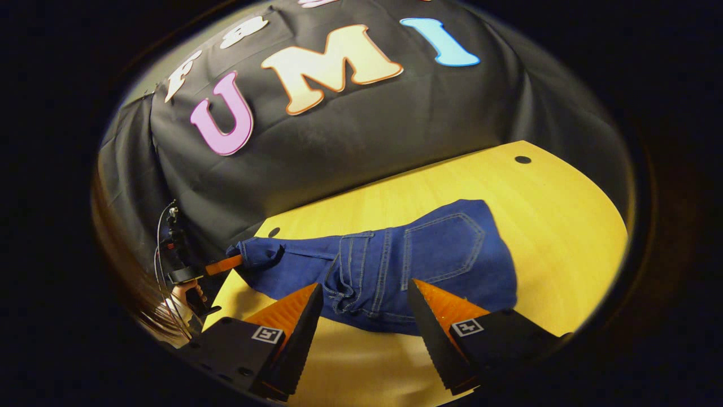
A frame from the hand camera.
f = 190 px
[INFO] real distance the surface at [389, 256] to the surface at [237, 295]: 0.473 metres
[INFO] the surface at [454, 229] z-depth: 0.244 metres
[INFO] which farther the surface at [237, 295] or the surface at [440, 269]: the surface at [237, 295]
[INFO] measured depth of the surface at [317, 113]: 0.482 metres
